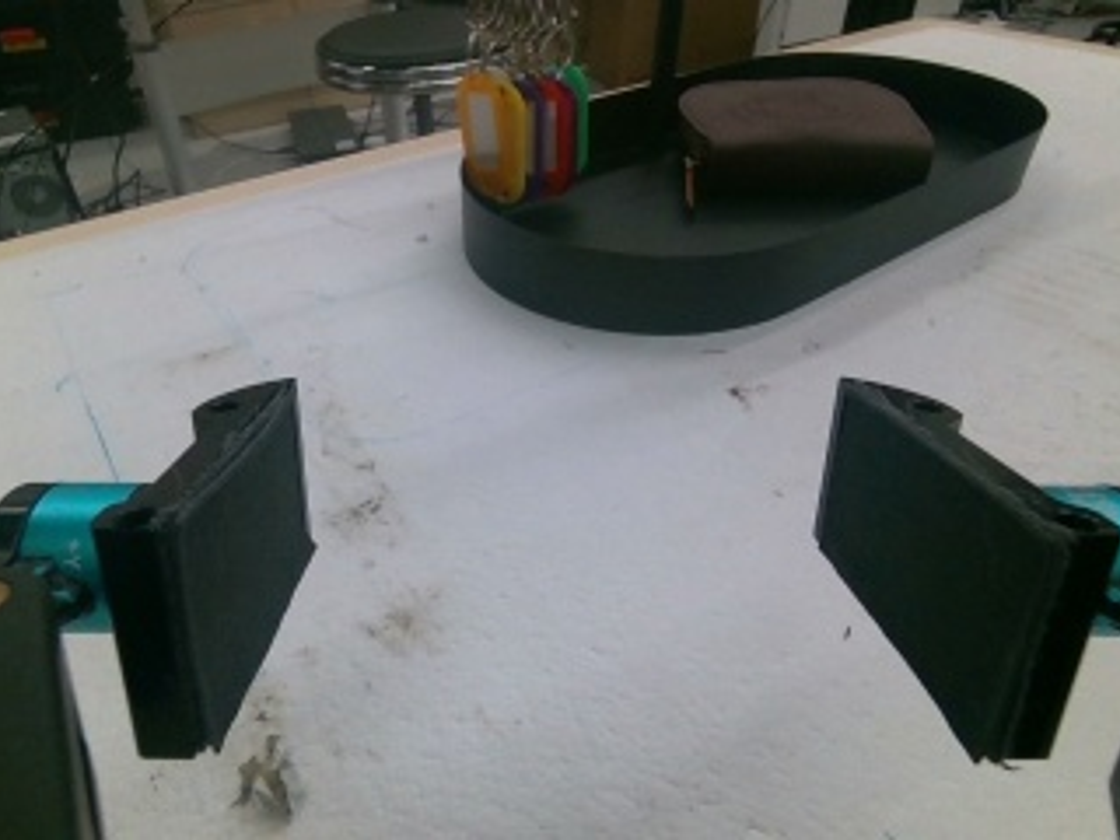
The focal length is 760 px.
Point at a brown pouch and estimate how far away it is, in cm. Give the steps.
Position in the image: (810, 138)
Edge pixels: (689, 144), (930, 131)
Span in the image = √((930 − 689)² + (144 − 131)²) = 241 px
Real span ≈ 10.5 cm
Depth = focal length × real span / span in the image = 760 × 10.5 / 241 = 33.1 cm
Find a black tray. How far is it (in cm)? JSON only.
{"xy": [596, 257], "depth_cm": 24.9}
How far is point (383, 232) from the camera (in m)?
0.333
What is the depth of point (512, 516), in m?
0.199
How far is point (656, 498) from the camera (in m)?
0.202
